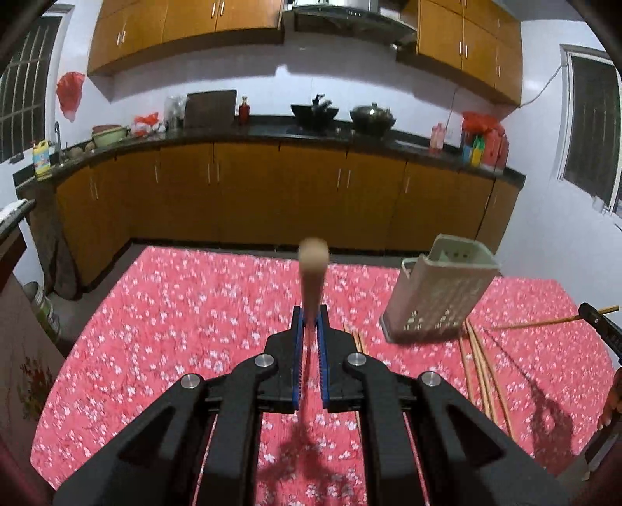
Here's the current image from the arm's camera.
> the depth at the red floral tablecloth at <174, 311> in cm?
31 cm
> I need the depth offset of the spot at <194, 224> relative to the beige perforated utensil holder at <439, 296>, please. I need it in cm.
118 cm
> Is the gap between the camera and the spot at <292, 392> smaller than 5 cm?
no
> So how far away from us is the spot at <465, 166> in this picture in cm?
131 cm
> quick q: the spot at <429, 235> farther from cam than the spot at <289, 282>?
yes
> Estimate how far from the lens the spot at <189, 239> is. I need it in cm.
149 cm
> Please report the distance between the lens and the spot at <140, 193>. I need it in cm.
127 cm
